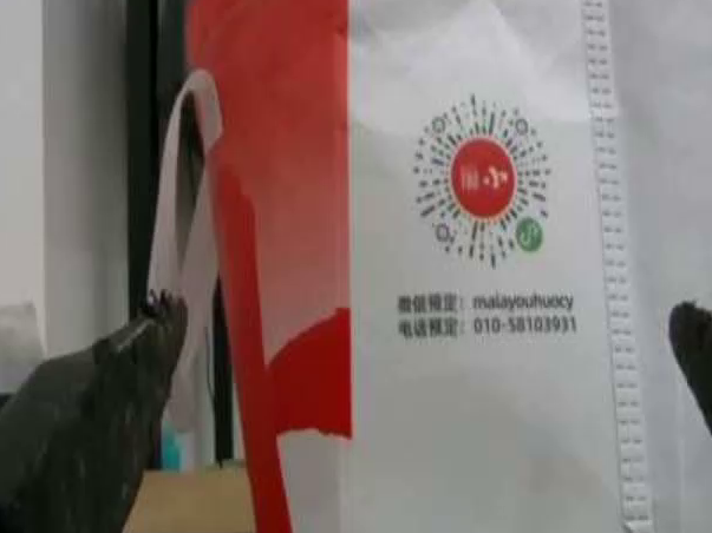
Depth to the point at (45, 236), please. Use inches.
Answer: 34.0 inches.
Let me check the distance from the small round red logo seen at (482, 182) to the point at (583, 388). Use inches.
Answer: 2.4 inches.
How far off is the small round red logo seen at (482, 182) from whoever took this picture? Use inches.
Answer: 7.5 inches.
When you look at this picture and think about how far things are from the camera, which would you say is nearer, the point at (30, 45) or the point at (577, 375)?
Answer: The point at (577, 375).
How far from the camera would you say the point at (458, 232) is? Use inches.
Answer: 7.4 inches.
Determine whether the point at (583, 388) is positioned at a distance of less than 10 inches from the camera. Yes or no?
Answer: Yes.
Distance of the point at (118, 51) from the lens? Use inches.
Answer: 42.3 inches.
